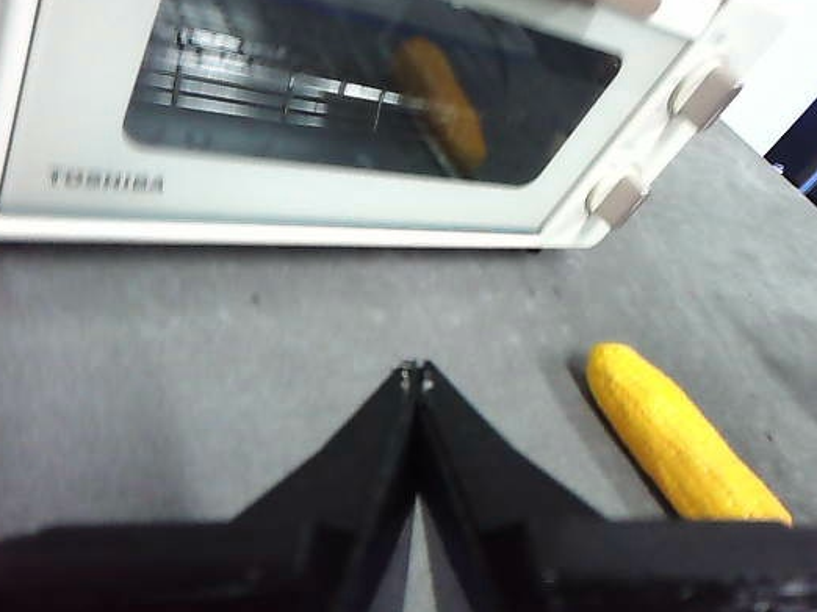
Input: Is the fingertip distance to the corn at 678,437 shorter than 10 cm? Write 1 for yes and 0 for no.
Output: 0
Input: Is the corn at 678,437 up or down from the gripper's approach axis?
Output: down
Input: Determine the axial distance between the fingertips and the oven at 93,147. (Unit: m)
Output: approximately 0.142 m
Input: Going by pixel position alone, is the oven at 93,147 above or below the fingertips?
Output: above
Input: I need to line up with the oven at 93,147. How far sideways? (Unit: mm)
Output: left: 115 mm
